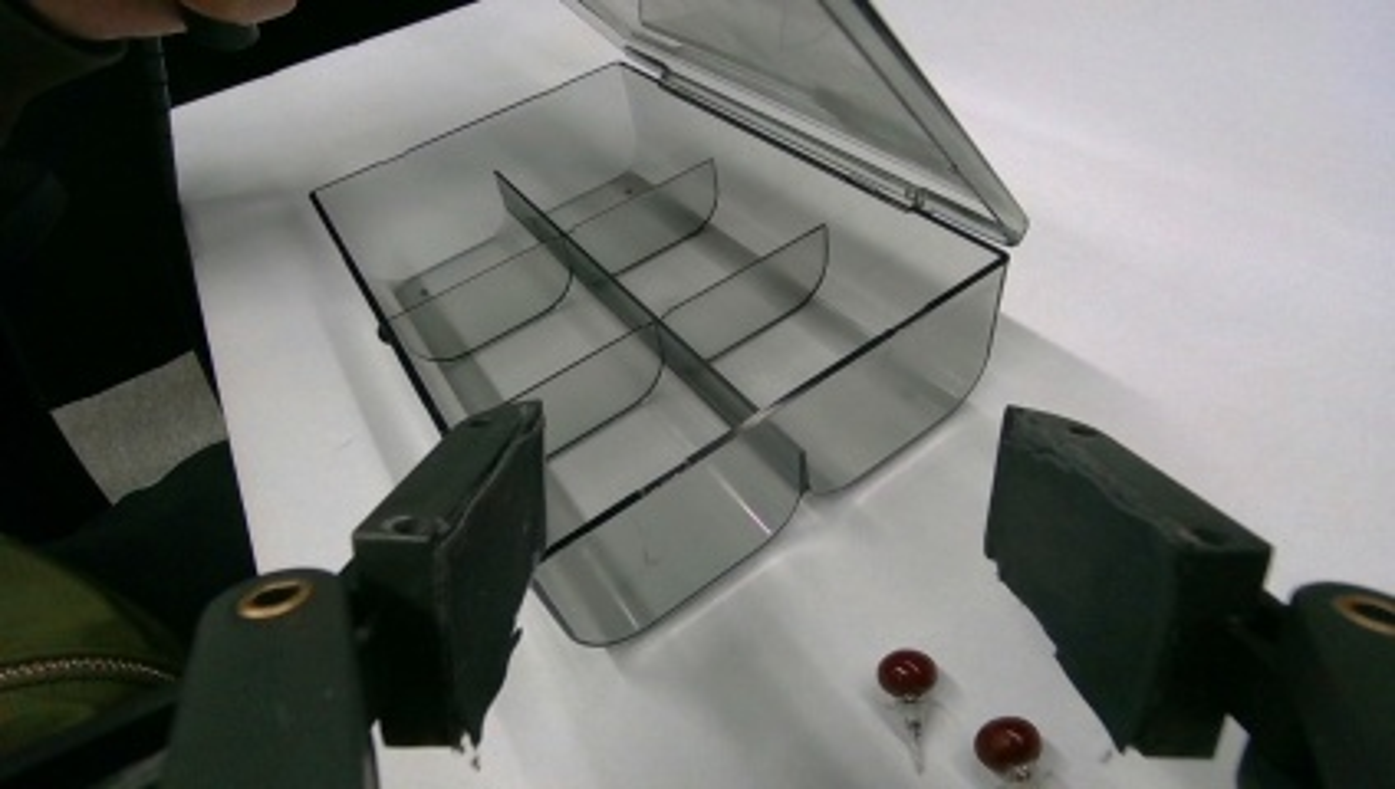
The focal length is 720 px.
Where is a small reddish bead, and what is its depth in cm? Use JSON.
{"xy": [1008, 738], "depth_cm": 12.5}
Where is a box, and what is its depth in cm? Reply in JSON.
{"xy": [685, 254], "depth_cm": 25.3}
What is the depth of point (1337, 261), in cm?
20.1
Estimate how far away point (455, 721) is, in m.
0.065
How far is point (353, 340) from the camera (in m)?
0.254
